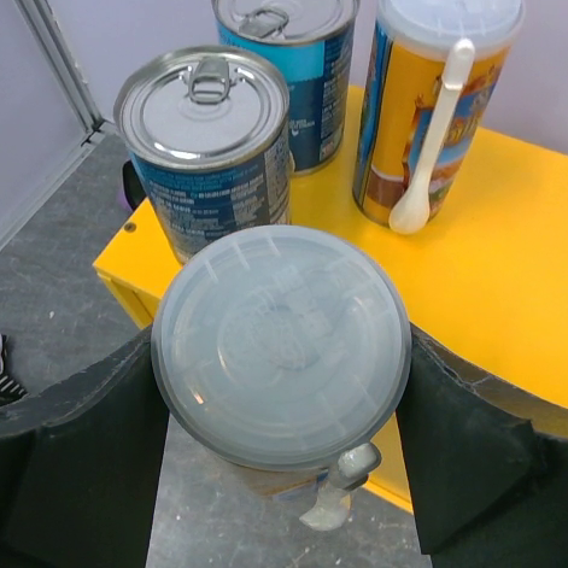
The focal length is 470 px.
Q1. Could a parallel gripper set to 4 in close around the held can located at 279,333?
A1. yes

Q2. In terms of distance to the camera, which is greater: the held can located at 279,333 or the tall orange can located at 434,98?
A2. the tall orange can

